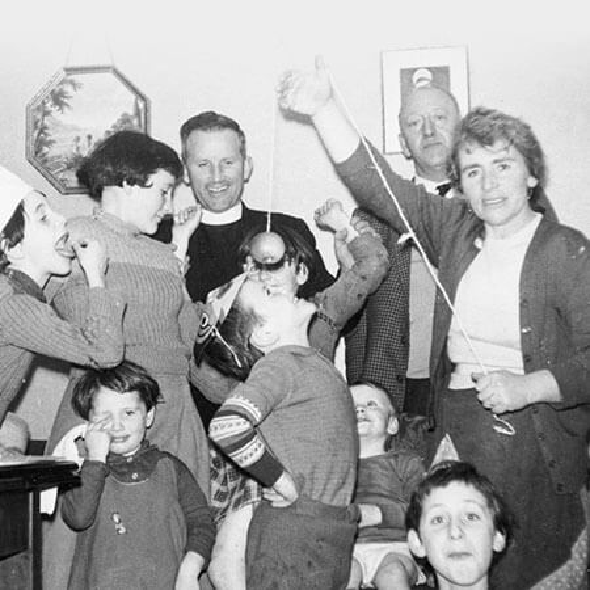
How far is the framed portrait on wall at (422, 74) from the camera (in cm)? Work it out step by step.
Endpoints: (399, 49), (399, 153)
Real size ~ 26.2 cm
Size in the image = 153 - 49 = 104 px
Focal length ~ 1010 px
Distance = focal length * real size / size in the image = 1010 * 26.2 / 104 = 254.4 cm
